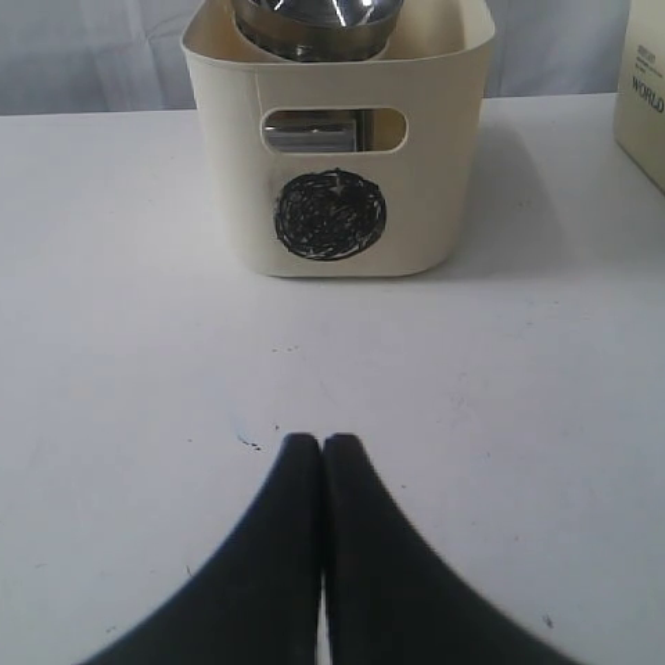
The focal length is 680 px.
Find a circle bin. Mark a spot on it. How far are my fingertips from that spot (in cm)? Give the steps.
Where the fingertips would meet: pixel (321, 483), depth ≈ 12.0 cm
Circle bin: pixel (365, 204), depth ≈ 40.0 cm
Ahead = object depth − fingertip depth = 40.0 − 12.0 = 28.0 cm
Right of the fingertips ≈ 2.9 cm
Down from the fingertips ≈ -8.9 cm
Distance = √(ahead² + right² + down²) = √(28.0² + 2.9² + (-8.9)²) = 29.5 cm
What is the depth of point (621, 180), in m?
0.536
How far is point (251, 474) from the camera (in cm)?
31.3
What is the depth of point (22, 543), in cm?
28.8
